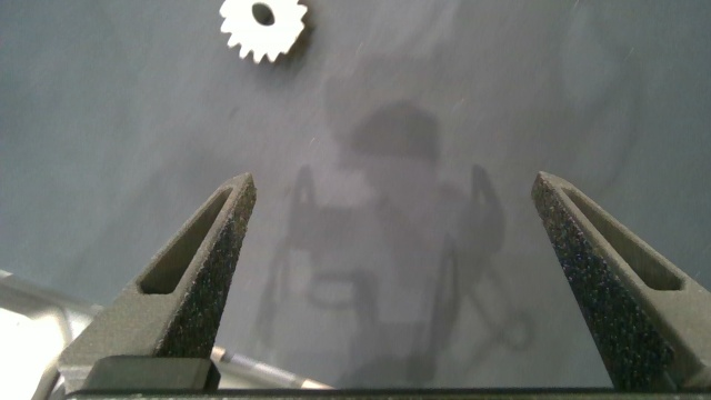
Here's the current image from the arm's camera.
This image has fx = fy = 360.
Query: Guess how far point [37, 140] is from the lens.
1: 361 mm 2: 231 mm
Result: 2: 231 mm
Query: depth of point [576, 211]
1: 54 mm 2: 101 mm
Result: 2: 101 mm
Query: Depth to point [252, 280], please.
1: 112 mm 2: 515 mm 3: 240 mm
Result: 3: 240 mm
Query: For this image, is the camera closer to point [428, 188] or not, when compared with point [220, 310]?
1: No 2: Yes
Result: 1: No
Query: How far does the camera sit from point [359, 357]?
1: 112 mm 2: 246 mm
Result: 2: 246 mm
Query: how far away is point [576, 211] from point [37, 140]
1: 302 mm 2: 605 mm 3: 151 mm
Result: 1: 302 mm
